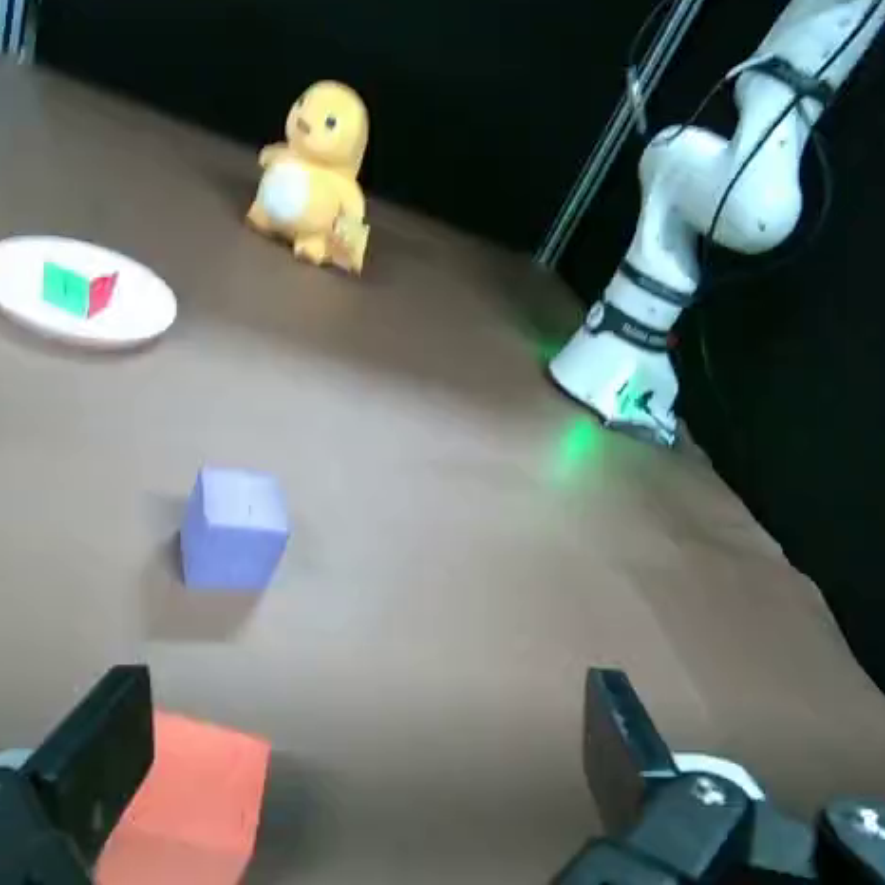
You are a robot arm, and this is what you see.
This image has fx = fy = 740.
Input: If a wipe transition reveals the image starting from the left edge, is the gripper revealed after or before the purple block seen at x=238, y=525?
Output: after
Input: Would the orange foam block seen at x=187, y=828 sit on the left once the photo is rotated through 180 degrees?
Output: no
